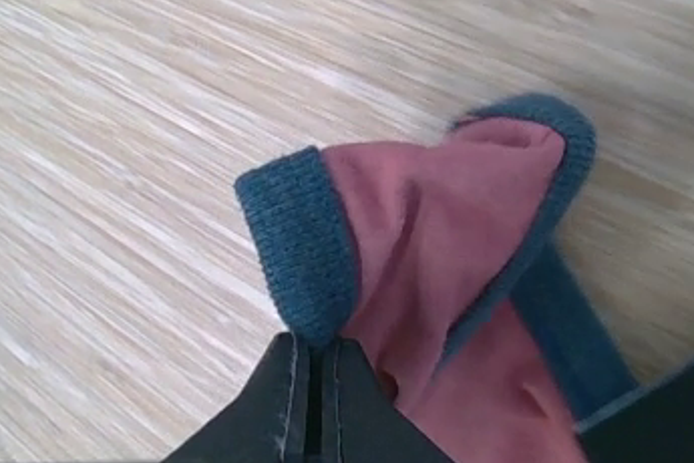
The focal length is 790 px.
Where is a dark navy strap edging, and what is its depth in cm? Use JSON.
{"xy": [292, 206], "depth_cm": 13.9}
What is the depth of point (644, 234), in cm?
16.3
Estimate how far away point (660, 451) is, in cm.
15.7
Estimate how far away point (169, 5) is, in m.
0.225
